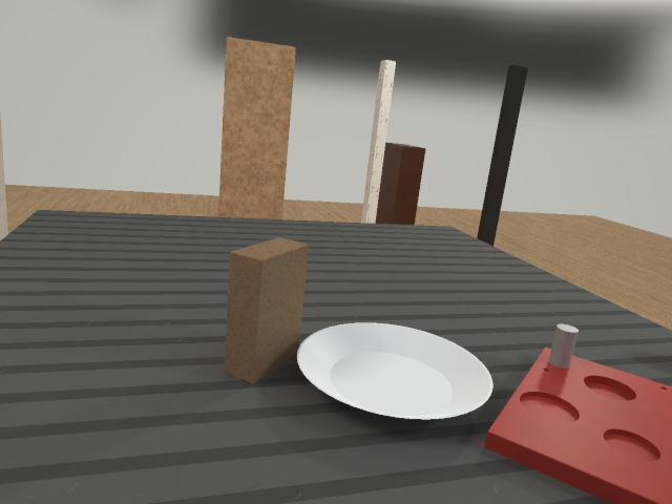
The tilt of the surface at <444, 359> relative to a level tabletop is 32 degrees.
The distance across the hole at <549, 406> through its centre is 4 centimetres.
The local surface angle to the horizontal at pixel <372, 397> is 0 degrees.
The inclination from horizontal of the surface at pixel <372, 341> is 32 degrees.
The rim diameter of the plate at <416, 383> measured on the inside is 14 centimetres.
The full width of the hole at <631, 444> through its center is 3 centimetres.
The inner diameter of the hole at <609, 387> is 4 centimetres.
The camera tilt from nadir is 75 degrees.
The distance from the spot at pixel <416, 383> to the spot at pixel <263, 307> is 13 centimetres.
